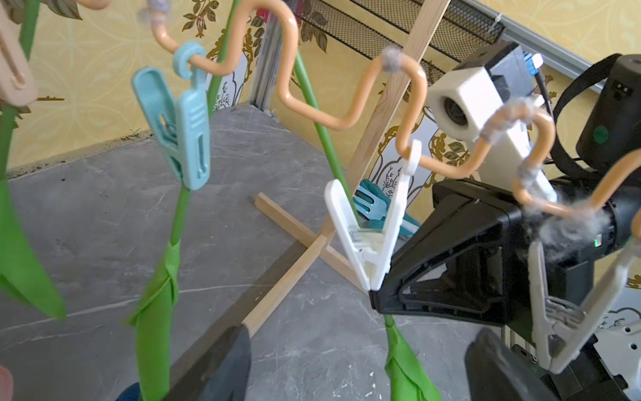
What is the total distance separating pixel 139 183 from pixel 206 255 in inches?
6.42

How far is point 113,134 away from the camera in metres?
0.584

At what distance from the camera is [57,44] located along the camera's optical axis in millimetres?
436

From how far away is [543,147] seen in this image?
11.9 cm

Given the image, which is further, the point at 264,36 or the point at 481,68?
the point at 264,36

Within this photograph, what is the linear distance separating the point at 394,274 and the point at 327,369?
299mm

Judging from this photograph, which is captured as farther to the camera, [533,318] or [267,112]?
[267,112]

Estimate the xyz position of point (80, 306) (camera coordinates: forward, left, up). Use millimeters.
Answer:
(384, 256, -104)

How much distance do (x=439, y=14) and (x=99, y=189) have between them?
0.506m

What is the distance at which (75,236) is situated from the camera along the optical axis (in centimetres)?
43.5

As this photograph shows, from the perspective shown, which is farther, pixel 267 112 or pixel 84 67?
pixel 267 112

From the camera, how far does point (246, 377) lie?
106 millimetres

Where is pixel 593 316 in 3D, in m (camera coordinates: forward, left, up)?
(0.137, -0.125, -0.049)

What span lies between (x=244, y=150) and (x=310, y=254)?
0.296 meters

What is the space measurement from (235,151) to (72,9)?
1.019 feet

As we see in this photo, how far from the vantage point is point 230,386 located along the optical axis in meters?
0.091

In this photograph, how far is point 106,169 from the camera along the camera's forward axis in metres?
0.519

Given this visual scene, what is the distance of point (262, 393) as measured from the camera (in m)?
0.381

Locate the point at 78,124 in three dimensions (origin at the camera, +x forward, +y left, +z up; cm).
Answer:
(52.4, 37.3, 11.5)

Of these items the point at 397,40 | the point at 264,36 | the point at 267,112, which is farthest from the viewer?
the point at 267,112

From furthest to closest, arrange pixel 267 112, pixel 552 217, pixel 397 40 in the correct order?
pixel 267 112 > pixel 397 40 > pixel 552 217

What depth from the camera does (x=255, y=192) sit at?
0.598 meters

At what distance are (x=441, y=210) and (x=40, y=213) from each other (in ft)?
1.616
